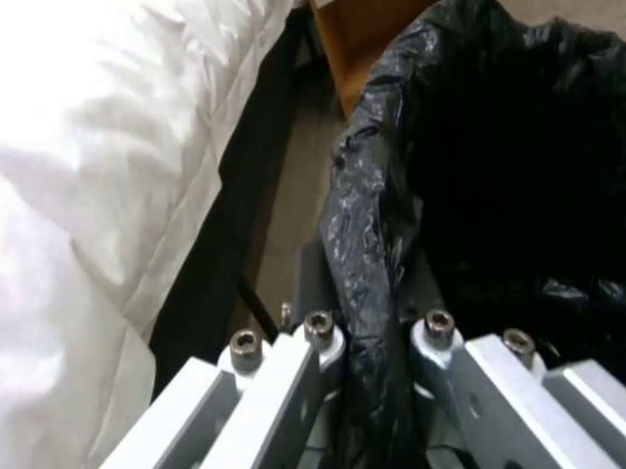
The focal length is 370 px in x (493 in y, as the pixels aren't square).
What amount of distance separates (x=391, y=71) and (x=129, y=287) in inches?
11.89

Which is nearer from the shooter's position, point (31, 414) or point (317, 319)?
point (317, 319)

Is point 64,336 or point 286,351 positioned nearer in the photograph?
point 286,351

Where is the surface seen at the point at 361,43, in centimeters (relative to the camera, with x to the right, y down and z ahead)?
(17.5, -52.5, 132.1)

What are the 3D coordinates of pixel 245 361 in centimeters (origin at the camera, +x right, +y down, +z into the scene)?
(-1.7, 2.3, 8.8)

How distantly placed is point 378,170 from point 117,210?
0.307m

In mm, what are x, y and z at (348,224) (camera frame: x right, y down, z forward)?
(11, -2, 111)

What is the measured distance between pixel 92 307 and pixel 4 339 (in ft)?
0.198

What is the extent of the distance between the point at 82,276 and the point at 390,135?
0.899 feet

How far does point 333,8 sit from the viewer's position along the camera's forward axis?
1191 millimetres

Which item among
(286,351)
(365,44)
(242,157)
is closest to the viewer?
(286,351)

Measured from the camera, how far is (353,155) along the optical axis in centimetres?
12.6

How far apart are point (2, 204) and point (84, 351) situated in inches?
3.84

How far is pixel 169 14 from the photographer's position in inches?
20.13

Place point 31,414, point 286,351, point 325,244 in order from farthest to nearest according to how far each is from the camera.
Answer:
1. point 31,414
2. point 325,244
3. point 286,351

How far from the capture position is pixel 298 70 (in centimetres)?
148.8

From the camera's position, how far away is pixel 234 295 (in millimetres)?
591

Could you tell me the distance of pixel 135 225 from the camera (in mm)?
363

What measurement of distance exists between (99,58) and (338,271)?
0.398m

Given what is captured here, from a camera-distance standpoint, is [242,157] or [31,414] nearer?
[31,414]

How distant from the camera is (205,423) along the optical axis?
0.076 m

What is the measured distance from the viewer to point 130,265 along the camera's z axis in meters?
0.350

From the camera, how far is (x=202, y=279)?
0.506 meters
